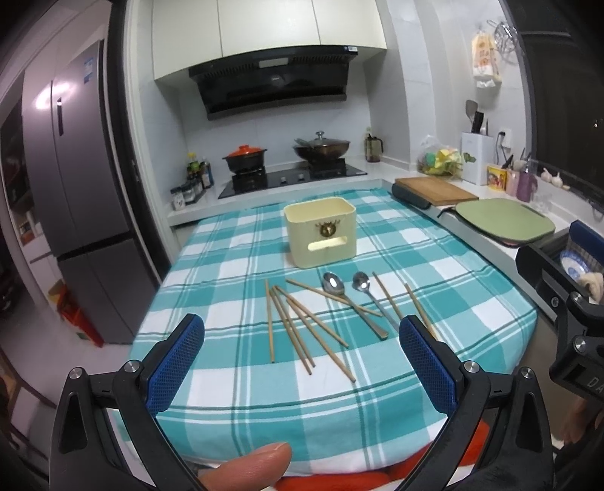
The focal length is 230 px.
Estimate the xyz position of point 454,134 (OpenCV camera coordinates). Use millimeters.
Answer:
(768, -573, 865)

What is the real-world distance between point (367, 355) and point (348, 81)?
5.213ft

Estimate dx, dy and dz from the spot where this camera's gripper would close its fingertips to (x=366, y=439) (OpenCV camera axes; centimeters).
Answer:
(8.3, 19.9, 7.9)

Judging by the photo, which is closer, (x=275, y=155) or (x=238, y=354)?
(x=238, y=354)

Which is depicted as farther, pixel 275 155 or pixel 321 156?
pixel 275 155

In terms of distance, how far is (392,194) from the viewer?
947mm

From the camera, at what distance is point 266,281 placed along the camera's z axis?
0.526 meters

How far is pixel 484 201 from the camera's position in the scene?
60.1 cm

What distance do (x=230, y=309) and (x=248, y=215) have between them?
21.45 inches

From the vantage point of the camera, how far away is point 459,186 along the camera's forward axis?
0.821m

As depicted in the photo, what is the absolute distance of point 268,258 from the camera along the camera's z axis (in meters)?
0.619

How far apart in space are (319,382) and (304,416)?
0.057 metres

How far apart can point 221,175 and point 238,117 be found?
405 mm

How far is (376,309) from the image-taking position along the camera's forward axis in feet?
1.339

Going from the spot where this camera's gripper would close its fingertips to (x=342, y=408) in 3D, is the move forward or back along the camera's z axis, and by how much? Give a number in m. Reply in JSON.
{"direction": "forward", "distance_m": 0.121}

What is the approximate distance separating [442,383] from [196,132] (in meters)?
1.624

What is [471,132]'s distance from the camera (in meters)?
0.761

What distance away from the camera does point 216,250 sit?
2.310 ft

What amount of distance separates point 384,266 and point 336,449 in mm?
409

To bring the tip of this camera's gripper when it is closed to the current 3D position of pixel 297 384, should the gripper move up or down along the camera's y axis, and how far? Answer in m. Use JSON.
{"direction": "down", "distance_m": 0.158}

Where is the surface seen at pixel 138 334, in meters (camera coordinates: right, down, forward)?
(-0.357, 0.187, 0.399)

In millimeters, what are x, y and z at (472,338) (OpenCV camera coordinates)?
(289, 149, 292)

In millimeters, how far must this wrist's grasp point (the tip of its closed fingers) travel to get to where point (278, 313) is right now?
321

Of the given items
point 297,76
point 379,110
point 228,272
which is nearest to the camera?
point 228,272

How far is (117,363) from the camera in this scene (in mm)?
1092

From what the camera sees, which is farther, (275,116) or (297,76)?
(275,116)

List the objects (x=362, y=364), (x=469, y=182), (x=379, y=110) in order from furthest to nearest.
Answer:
(x=379, y=110) > (x=469, y=182) > (x=362, y=364)
